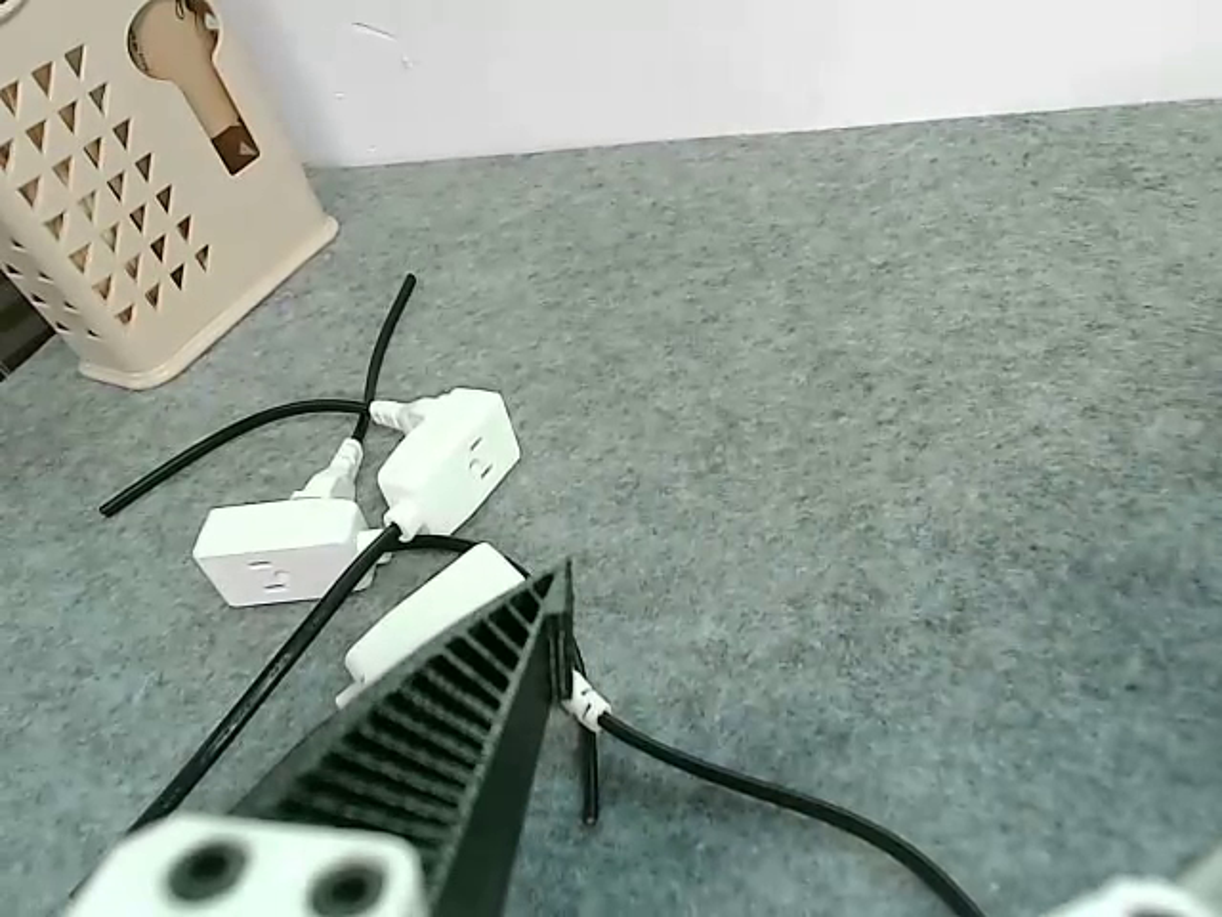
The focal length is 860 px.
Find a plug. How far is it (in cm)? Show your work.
Position in the image: (440, 476)
Edge pixels: (396, 522), (501, 398)
Span in the image = sqrt((501 - 396)**2 + (522 - 398)**2) = 162 px
Physical span ~ 5.4 cm
Distance = focal length * physical span / span in the image = 860 * 5.4 / 162 = 28.7 cm
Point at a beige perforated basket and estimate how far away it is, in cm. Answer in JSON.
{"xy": [142, 249], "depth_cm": 37.2}
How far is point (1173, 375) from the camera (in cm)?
25.9
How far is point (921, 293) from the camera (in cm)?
31.3
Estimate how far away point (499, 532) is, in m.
0.279
